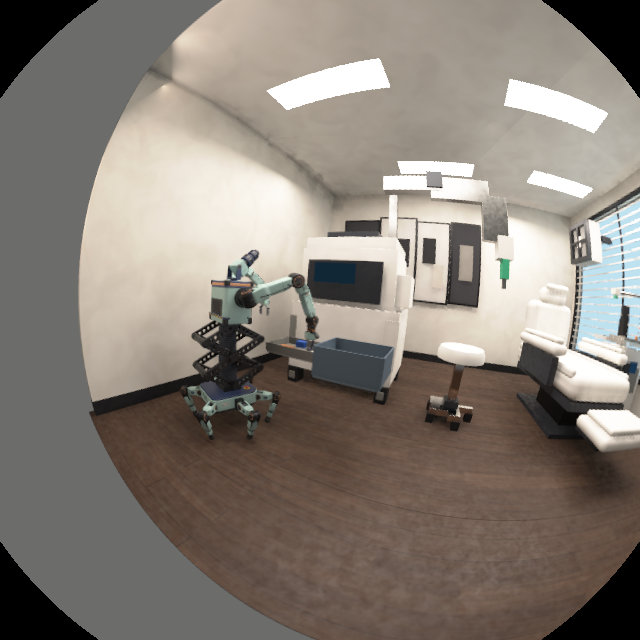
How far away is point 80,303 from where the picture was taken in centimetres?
102.8

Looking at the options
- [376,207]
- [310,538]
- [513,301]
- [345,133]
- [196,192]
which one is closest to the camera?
[310,538]

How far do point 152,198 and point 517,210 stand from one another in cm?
513.2

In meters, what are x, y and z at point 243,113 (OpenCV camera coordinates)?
(-0.846, -2.284, 1.782)

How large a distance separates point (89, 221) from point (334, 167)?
3.27m

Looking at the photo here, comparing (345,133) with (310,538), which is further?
(345,133)

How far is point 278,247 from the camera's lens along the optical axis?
3.05 metres

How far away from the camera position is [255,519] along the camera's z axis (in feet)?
2.55

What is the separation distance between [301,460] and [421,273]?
11.290 feet

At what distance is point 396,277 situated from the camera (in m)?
2.06

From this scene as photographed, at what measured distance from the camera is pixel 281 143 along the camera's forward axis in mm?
2471

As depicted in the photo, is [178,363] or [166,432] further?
[178,363]

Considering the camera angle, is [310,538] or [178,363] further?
[178,363]

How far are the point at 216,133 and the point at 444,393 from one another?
3.84 metres

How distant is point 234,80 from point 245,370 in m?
3.21

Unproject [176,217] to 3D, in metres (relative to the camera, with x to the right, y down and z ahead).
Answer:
(-1.261, -0.901, 1.657)

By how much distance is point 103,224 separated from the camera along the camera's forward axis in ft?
3.55

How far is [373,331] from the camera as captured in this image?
2149mm

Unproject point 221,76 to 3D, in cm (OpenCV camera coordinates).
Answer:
(-89.4, -220.9, 115.3)

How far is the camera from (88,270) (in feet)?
3.45

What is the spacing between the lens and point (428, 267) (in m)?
3.60

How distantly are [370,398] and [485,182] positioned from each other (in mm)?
2639

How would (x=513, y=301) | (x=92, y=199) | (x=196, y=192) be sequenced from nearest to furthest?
(x=92, y=199)
(x=196, y=192)
(x=513, y=301)
